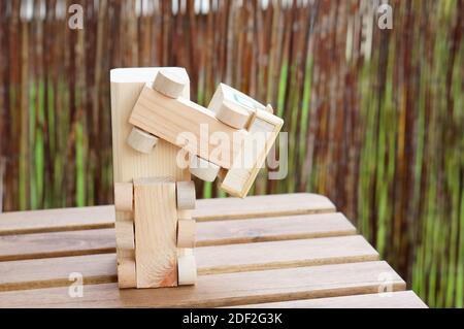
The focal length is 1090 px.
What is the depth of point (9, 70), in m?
1.287
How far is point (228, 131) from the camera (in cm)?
98.6
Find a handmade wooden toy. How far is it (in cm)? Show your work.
Position in the image: (160, 169)
Endpoints: (137, 287), (220, 85)
Apparent size = √((220 − 137)² + (287 − 85)²) = 218 px
True size ≈ 20.0 cm
Distance = focal length × true size ÷ apparent size = 1090 × 20.0 ÷ 218 = 100.0 cm
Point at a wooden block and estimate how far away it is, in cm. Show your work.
Position in the image: (133, 158)
Endpoints: (131, 286), (139, 69)
Apparent size = √((139 − 131)² + (286 − 69)²) = 217 px
True size ≈ 20.0 cm
Distance = focal length × true size ÷ apparent size = 1090 × 20.0 ÷ 217 = 100.5 cm
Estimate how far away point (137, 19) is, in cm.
128.9
